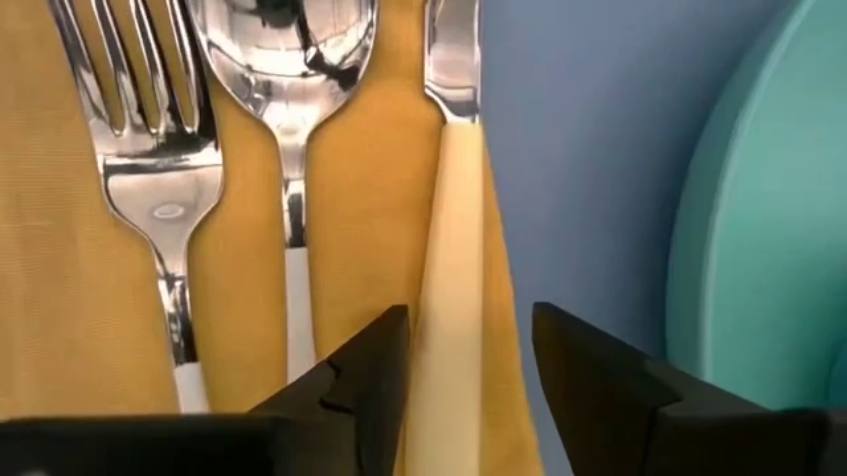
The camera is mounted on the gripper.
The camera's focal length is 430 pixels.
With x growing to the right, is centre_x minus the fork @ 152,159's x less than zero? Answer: no
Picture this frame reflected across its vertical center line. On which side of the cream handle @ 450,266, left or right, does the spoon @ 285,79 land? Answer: right
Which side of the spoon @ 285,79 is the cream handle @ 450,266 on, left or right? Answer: right
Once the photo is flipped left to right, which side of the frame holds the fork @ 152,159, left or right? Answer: right
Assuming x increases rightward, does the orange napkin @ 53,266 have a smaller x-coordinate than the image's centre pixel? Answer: yes
